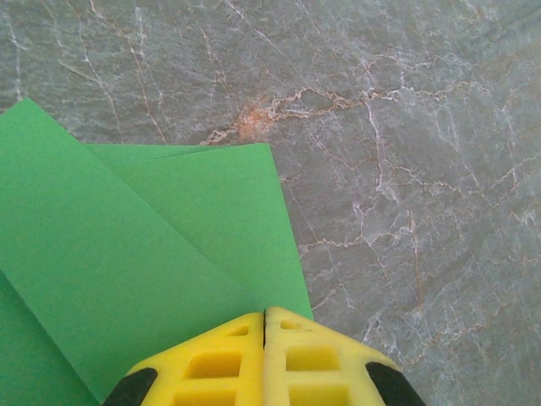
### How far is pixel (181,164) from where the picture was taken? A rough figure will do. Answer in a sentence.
I'd say 85 mm.

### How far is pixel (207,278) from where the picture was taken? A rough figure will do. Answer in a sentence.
I'd say 84 mm.

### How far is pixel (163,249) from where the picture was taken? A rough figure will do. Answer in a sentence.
I'd say 78 mm.

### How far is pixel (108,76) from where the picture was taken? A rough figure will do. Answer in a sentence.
I'd say 88 mm.

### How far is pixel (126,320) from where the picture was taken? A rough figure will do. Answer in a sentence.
I'd say 73 mm.

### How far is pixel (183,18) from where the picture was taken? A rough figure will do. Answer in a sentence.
I'd say 104 mm.

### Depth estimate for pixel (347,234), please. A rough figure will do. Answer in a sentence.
It's roughly 125 mm from the lens.

